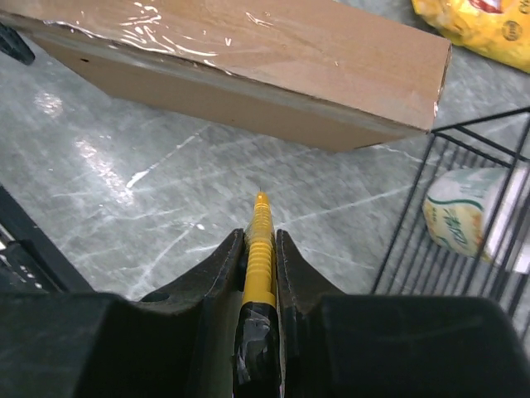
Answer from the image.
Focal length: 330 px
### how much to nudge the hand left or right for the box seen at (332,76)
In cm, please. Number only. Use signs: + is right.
4.1

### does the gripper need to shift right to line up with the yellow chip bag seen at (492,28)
yes

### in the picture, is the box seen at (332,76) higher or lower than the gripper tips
higher

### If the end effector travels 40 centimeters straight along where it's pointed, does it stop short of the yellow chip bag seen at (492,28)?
no

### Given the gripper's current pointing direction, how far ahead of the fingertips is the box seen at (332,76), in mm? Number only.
97

